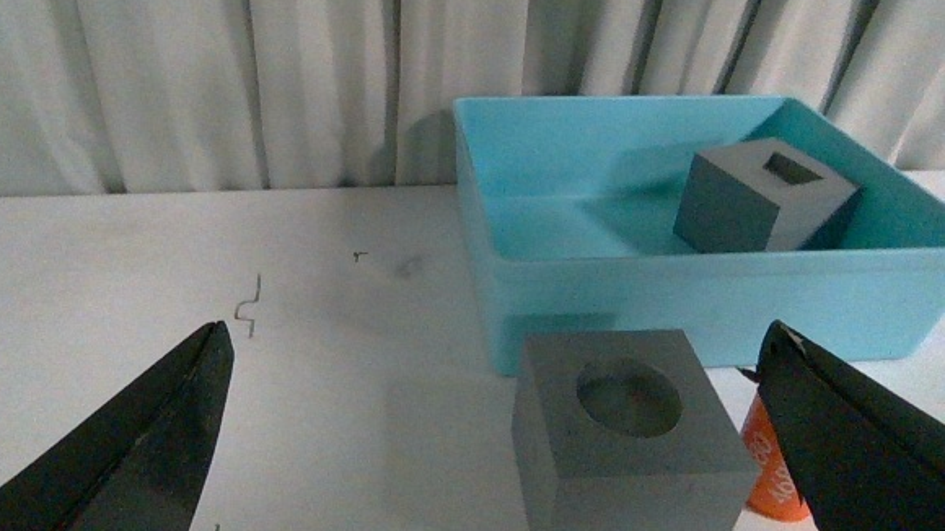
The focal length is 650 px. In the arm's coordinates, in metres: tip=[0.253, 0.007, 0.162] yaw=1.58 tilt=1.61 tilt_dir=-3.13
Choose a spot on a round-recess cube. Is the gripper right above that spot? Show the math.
Round-recess cube: at (628, 468)
Going straight down, the gripper lands: below the image
Gap right in the image ~ 0.087 m
Gap up in the image ~ 0.113 m
Image right, in the arm's axes = (cos(yaw), sin(yaw)) = (cos(1.58), sin(1.58)) = (-0.009, 1.000)
Image up, in the arm's axes = (-sin(yaw), cos(yaw)) = (-1.000, -0.009)
Move = gap right * image right + gap up * image up = 0.087 * (-0.009, 1.000) + 0.113 * (-1.000, -0.009) = (-0.114, 0.086) m
Target = tip + move = (0.253, 0.007) + (-0.114, 0.086) = (0.139, 0.093) m
Length of the move = sqrt((-0.114)**2 + 0.086**2) = 0.143 m
Lined up (within 0.02 m)? 0.143 >= 0.02, so no
